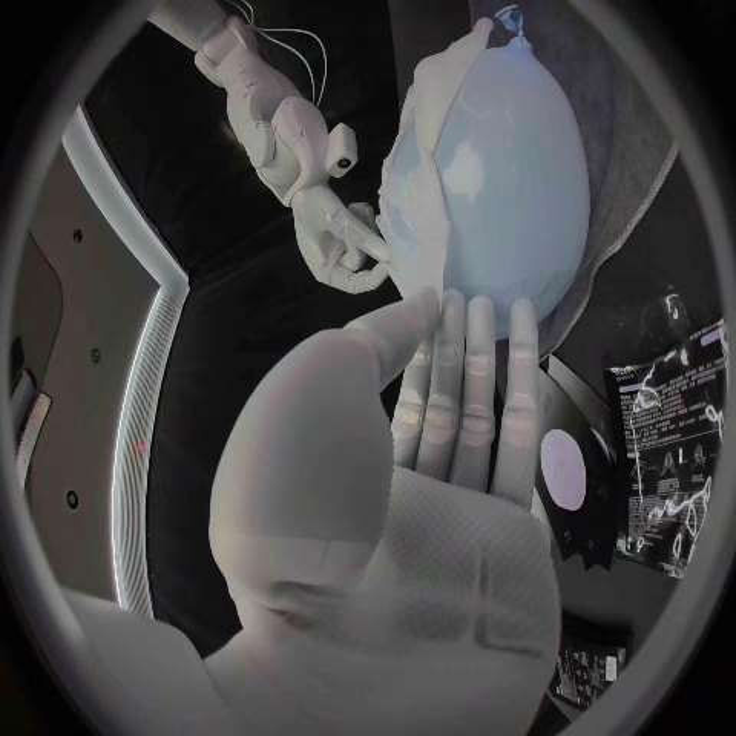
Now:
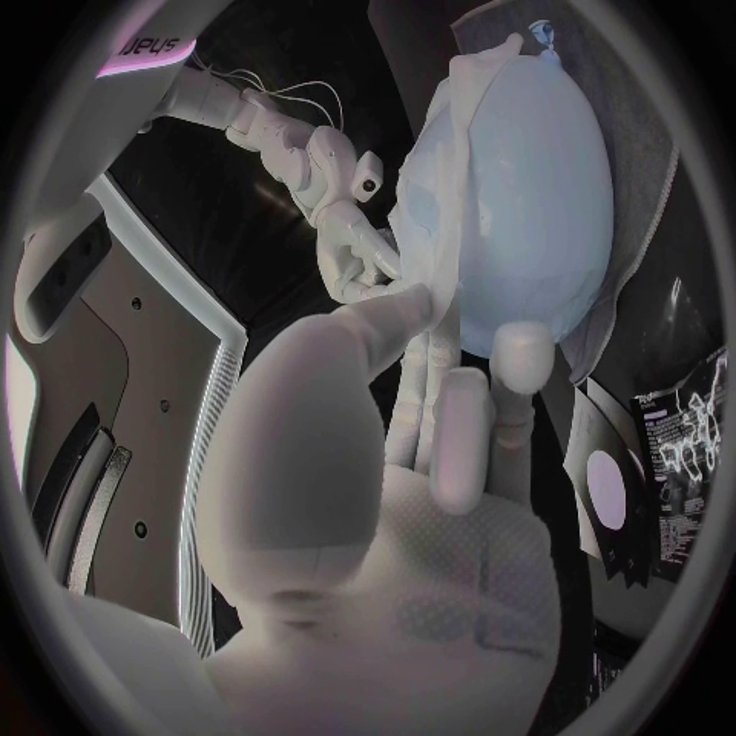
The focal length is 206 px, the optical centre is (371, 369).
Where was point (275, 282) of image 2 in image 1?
[224, 229]
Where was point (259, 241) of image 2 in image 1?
[214, 181]
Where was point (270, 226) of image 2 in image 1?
[228, 166]
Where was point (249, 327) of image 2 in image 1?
[192, 275]
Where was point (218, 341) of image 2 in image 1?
[157, 287]
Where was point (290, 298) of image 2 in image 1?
[239, 248]
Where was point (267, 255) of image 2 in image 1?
[220, 197]
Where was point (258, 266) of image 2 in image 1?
[209, 208]
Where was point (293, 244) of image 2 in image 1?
[250, 190]
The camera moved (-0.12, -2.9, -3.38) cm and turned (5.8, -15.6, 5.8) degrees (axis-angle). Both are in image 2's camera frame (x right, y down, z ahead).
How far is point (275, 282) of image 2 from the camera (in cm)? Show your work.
In image 1: (224, 229)
Lens distortion: too large to triangulate
Estimated depth ≈ 143.2 cm
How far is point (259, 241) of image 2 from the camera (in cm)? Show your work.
In image 1: (214, 181)
Lens distortion: too large to triangulate
Estimated depth ≈ 116.6 cm
